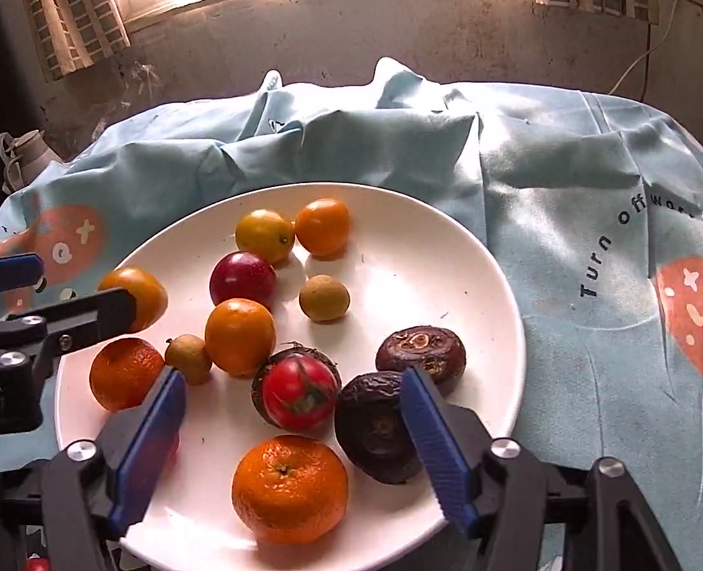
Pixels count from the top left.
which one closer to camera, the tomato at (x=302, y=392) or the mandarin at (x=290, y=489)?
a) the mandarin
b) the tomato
a

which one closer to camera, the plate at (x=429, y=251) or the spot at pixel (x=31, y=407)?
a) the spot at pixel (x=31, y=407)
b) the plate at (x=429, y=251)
a

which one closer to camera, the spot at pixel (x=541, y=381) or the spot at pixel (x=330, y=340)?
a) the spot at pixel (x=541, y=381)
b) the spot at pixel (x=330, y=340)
a

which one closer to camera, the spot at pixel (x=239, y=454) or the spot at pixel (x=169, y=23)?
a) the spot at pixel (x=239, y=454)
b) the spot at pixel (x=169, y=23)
a

